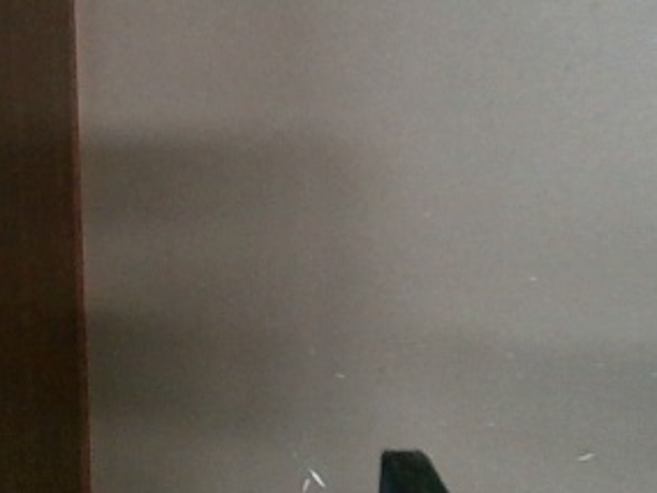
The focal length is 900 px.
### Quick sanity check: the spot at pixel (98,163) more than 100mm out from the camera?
Yes.

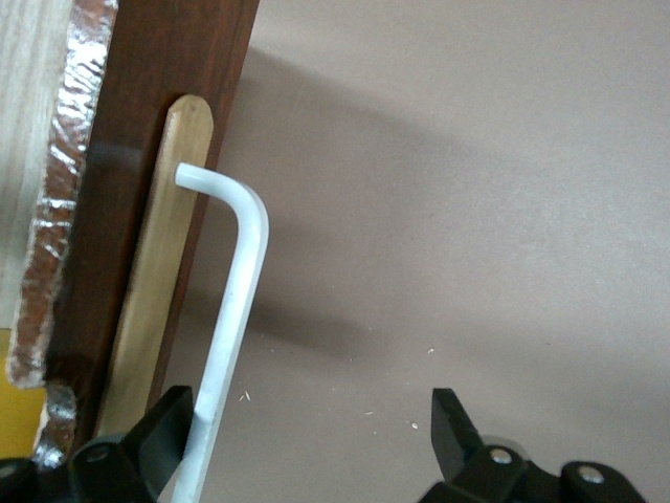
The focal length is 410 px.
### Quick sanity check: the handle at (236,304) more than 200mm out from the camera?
No.

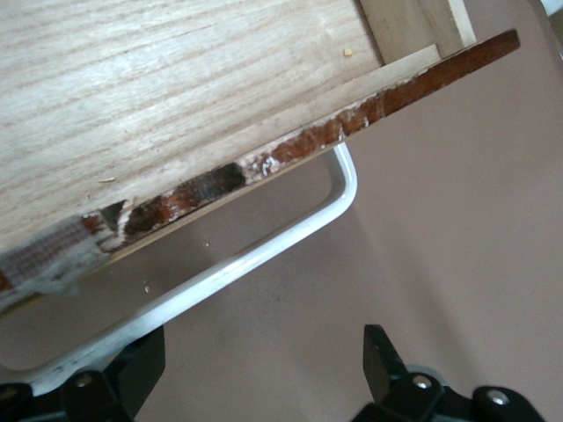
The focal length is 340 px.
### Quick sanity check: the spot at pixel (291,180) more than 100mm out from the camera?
Yes.

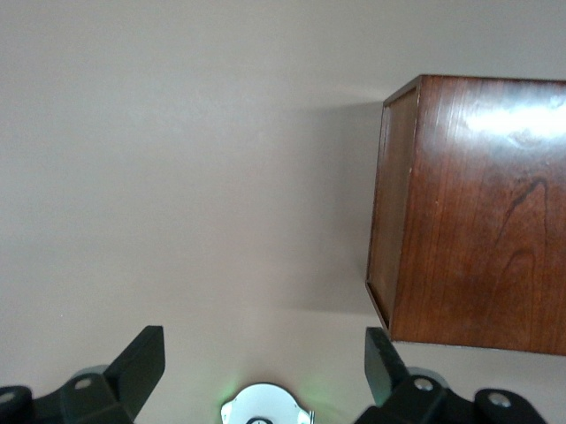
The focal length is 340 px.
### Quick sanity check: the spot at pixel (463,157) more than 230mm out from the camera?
Yes.

